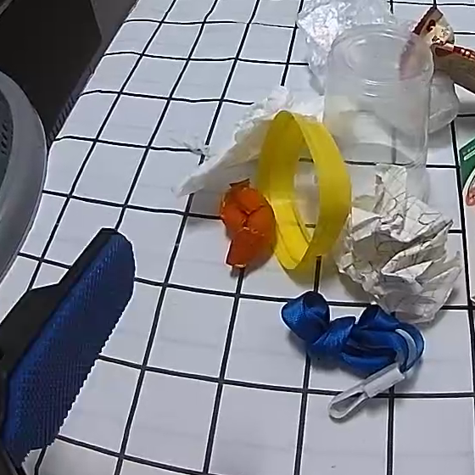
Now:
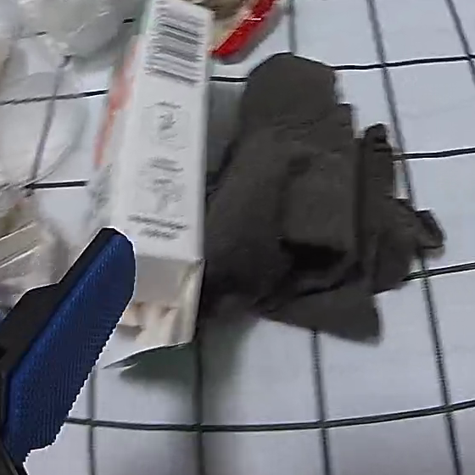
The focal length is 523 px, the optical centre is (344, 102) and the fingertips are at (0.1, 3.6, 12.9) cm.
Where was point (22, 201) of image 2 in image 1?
[446, 236]
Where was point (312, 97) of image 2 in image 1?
out of view
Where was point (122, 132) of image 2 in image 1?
out of view
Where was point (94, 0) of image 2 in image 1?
[441, 97]
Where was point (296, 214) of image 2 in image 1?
out of view
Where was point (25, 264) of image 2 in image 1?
[442, 281]
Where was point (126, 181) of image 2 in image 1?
out of view
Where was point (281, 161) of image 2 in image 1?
out of view
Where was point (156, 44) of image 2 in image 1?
out of view
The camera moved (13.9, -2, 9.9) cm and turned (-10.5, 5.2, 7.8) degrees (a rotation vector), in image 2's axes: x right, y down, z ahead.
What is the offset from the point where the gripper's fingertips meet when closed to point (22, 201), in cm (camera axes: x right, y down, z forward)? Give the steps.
In image 1: (446, 236)
Lens distortion: too large to triangulate
Estimated depth: about 15.0 cm
Right of the camera: about -10.9 cm
Down from the camera: about 3.3 cm
From the fingertips = (right, down, depth) - fingertips = (-10.9, 3.3, 15.0) - (0.1, 3.6, 12.9) = (-11.0, -0.3, 2.1) cm
Would the fingertips close on that exact spot? no
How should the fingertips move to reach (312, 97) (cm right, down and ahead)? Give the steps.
In image 1: out of view, so can't triangulate
Estimated depth: about 18.2 cm
Right of the camera = (x - centre x) * depth / focal length = (312 - 344) * 18.2 / 523 = -1.1 cm
Down from the camera = (y - centre y) * depth / focal length = (97 - 102) * 18.2 / 523 = -0.2 cm
From the fingertips = (right, down, depth) - fingertips = (-1.1, -0.2, 18.2) - (0.1, 3.6, 12.9) = (-1.2, -3.8, 5.3) cm
Would the fingertips close on that exact spot? no
